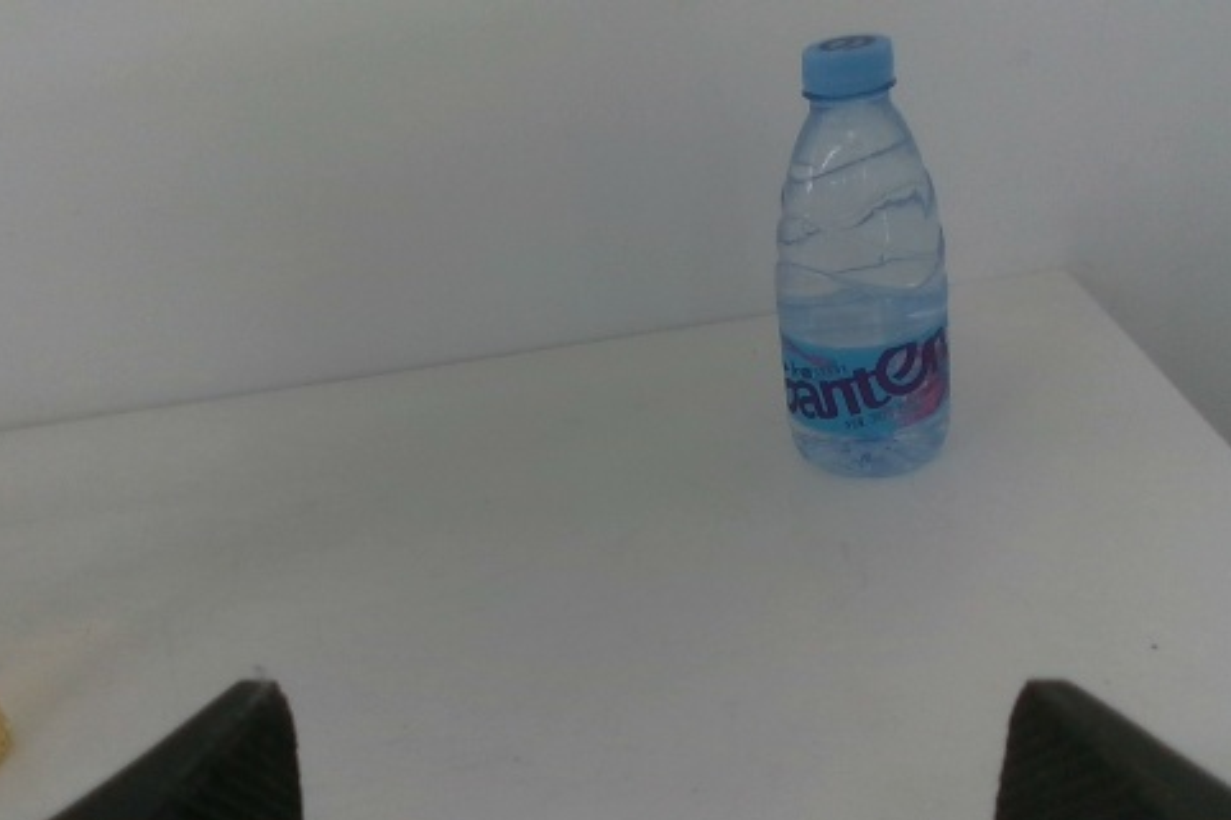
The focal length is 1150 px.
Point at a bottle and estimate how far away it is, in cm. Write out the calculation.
Pixel: (861, 289)
Endpoints: (781, 257), (944, 253)
Apparent span = sqrt((944 - 781)**2 + (257 - 253)**2) = 163 px
True span ~ 6.1 cm
Distance from the camera = focal length * true span / apparent span = 1150 * 6.1 / 163 = 43.0 cm
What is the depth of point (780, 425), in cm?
51.9
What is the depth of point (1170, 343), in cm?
62.8
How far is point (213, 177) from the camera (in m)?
0.59
